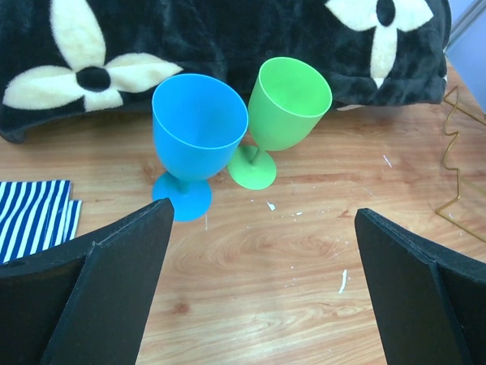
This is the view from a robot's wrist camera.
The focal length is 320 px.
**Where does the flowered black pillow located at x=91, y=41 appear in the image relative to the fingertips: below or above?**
Above.

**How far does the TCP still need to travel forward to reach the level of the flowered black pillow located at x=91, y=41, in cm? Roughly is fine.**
20 centimetres.

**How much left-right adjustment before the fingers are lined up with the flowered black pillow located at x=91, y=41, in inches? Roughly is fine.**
7 inches left.

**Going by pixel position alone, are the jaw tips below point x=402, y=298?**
No.

